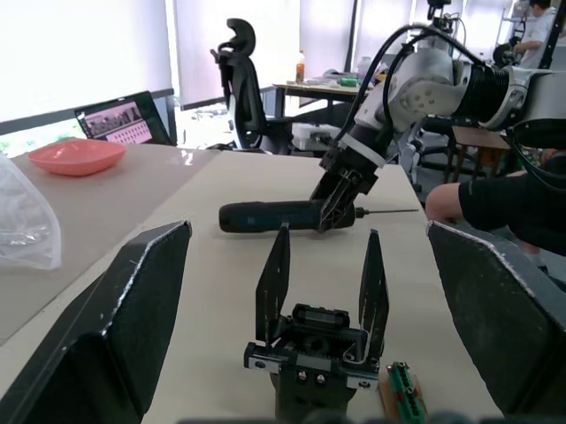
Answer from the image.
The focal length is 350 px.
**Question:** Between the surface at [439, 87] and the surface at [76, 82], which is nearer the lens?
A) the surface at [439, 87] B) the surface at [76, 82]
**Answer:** A) the surface at [439, 87]

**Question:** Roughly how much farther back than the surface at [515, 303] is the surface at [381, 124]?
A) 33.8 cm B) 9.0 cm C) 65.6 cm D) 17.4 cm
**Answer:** A) 33.8 cm

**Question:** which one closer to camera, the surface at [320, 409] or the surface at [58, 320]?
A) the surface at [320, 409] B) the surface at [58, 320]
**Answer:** B) the surface at [58, 320]

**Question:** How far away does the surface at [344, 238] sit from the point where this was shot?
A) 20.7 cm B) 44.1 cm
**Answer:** B) 44.1 cm

